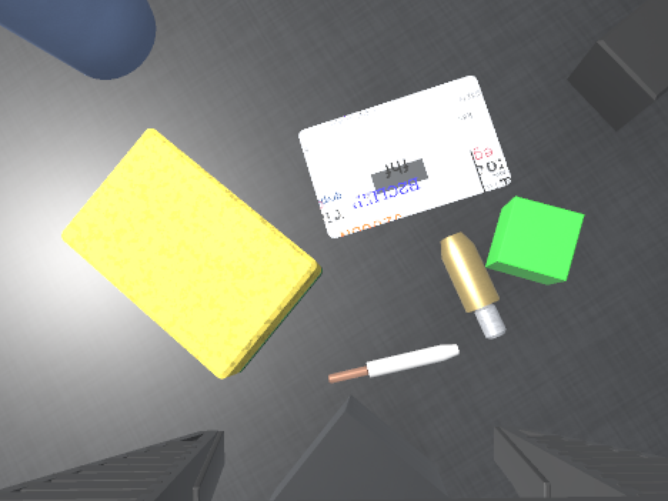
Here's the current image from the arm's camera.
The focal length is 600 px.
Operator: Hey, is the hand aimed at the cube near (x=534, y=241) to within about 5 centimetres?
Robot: No
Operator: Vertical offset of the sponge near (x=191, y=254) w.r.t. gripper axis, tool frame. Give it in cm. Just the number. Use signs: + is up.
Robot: 3.9
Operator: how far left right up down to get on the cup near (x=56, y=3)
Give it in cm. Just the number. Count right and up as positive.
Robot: [-10.4, 13.2]
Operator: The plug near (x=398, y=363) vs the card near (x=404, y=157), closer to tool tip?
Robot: plug
